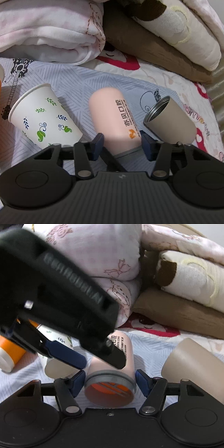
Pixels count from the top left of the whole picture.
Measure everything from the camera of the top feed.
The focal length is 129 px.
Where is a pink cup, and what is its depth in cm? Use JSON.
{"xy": [113, 114], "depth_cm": 16.8}
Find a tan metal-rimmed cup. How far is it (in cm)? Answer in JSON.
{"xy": [169, 122], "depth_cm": 21.8}
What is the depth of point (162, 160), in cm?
7.3
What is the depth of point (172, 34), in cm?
31.6
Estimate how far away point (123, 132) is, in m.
0.16
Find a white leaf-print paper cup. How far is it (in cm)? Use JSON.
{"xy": [44, 117], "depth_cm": 11.5}
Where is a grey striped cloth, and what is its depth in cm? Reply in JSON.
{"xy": [78, 83], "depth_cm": 22.6}
